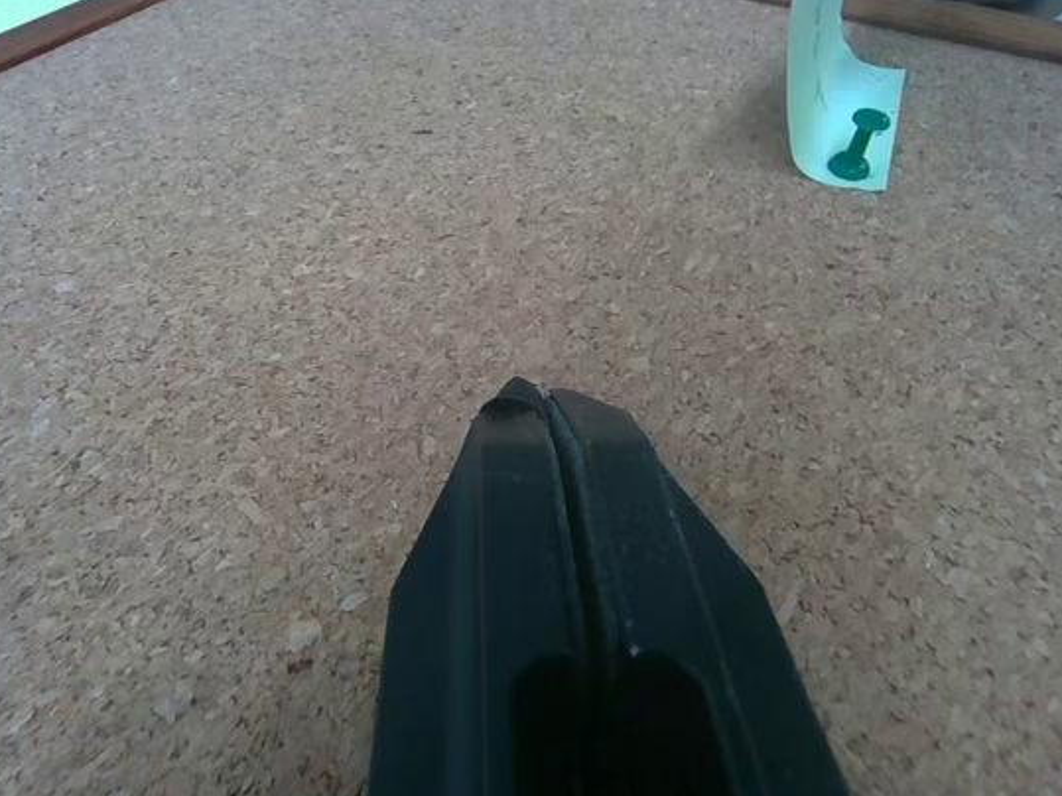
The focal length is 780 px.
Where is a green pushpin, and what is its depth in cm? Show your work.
Pixel: (860, 142)
Edge pixels: (844, 178), (877, 111)
Size in the image = √((877 - 844)² + (178 - 111)²) = 75 px
Physical size ≈ 1.4 cm
Distance = focal length · physical size / size in the image = 780 · 1.4 / 75 = 14.6 cm
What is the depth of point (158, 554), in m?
0.102
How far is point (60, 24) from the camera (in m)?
0.223
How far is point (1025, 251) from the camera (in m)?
0.134
